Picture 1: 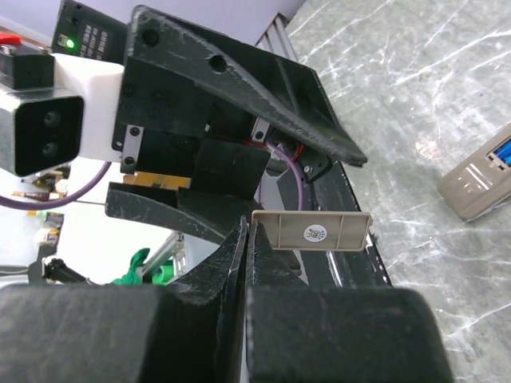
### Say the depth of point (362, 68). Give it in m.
0.458 m

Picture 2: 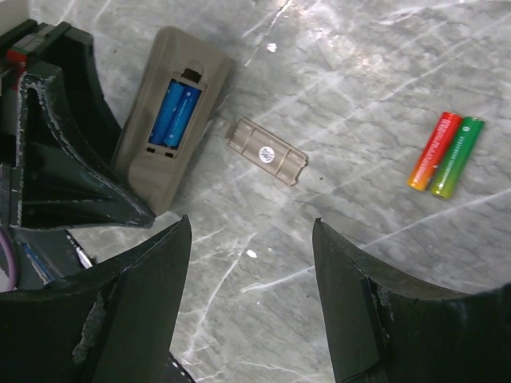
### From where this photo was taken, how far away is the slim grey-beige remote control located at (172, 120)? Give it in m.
0.205 m

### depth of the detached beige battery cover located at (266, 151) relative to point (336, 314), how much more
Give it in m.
0.113 m

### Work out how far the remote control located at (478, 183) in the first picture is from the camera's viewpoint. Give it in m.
0.292 m

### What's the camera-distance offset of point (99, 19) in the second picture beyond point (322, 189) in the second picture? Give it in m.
0.056 m

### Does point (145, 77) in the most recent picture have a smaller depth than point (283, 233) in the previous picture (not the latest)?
no

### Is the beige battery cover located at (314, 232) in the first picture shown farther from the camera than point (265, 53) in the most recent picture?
no

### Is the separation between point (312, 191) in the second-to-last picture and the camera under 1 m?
yes

